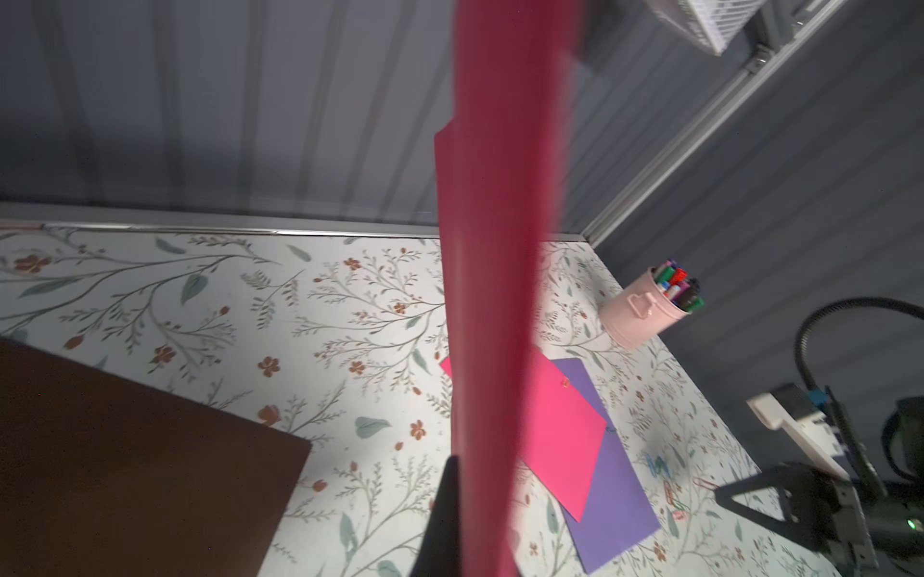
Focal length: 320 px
the pink pen cup measured width (millimeters): 110
which farther the pink pen cup or the bright pink document: pink pen cup
